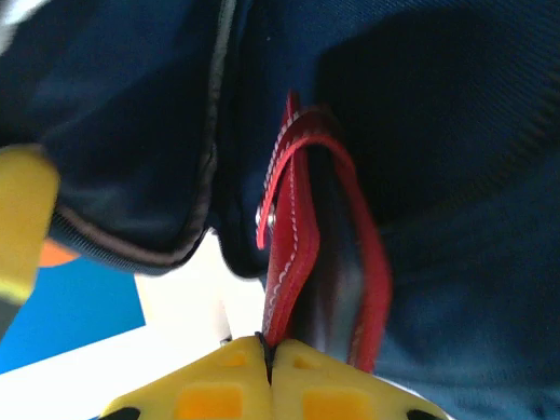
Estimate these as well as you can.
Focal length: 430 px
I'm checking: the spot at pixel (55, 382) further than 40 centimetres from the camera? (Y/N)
Y
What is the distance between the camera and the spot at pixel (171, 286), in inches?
Depth: 30.3 inches.
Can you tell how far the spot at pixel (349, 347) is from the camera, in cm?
It's about 10.1 centimetres away.
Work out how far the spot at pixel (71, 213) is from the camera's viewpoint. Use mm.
About 150 millimetres.
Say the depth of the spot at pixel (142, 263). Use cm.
The camera is 19.0 centimetres from the spot at pixel (142, 263).
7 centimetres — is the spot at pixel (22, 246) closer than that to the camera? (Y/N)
N
